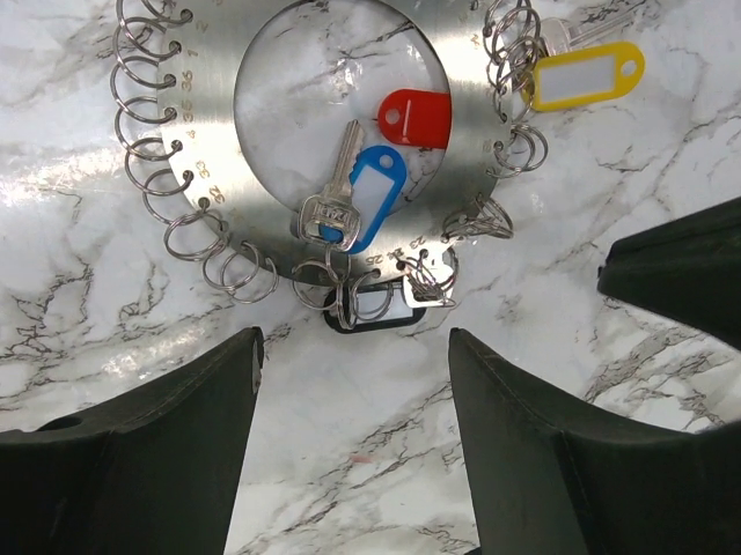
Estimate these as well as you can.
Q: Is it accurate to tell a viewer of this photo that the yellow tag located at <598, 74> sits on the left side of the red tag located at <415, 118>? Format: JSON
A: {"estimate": "no"}
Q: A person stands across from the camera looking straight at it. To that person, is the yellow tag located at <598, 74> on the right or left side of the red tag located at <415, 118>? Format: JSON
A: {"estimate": "left"}
